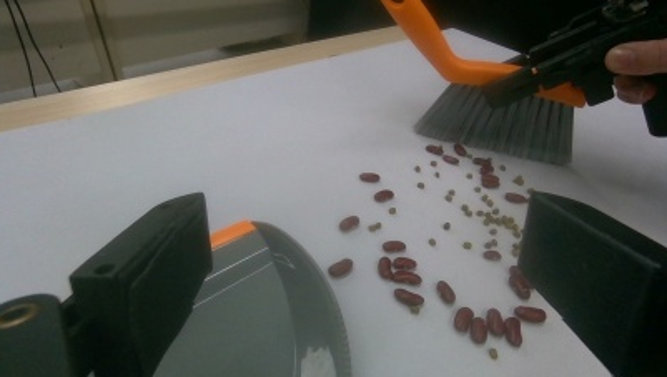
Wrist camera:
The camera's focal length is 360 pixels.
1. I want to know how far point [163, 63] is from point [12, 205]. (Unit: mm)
Around 1362 mm
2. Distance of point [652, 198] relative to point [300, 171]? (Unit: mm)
Around 307 mm
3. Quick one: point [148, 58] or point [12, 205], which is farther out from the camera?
Point [148, 58]
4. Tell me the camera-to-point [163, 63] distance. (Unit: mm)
Around 1409 mm
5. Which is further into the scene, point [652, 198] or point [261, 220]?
Point [652, 198]
